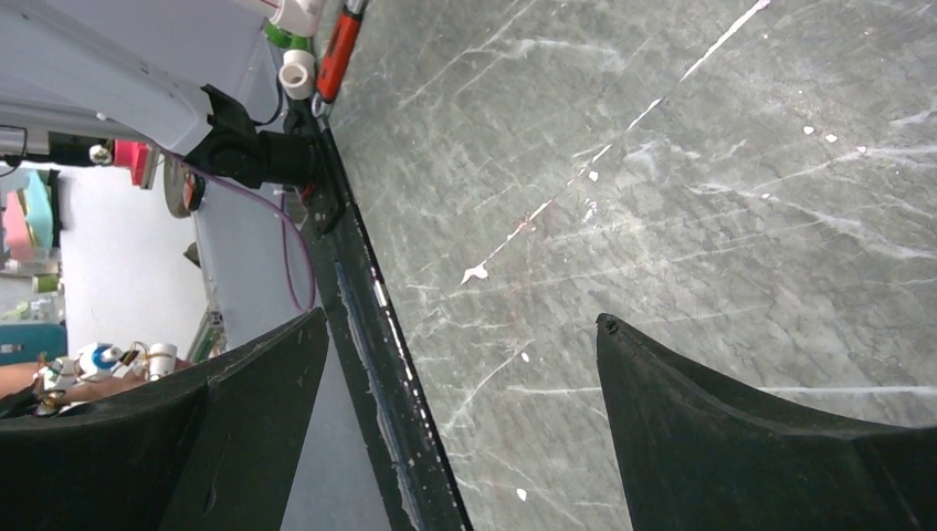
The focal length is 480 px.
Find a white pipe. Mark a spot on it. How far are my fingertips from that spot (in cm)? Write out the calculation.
Where the fingertips would meet: pixel (458, 323), depth ≈ 14.9 cm
White pipe: pixel (297, 69), depth ≈ 58.4 cm
Ahead = object depth - fingertip depth = 58.4 - 14.9 = 43.5 cm
Right of the fingertips ≈ -21.4 cm
Down from the fingertips ≈ -25.6 cm
Total distance = sqrt(ahead^2 + right^2 + down^2) = sqrt(43.5^2 + (-21.4)^2 + (-25.6)^2) = 54.8 cm
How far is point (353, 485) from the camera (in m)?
0.55
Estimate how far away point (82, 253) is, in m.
2.38
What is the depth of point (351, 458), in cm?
55.1
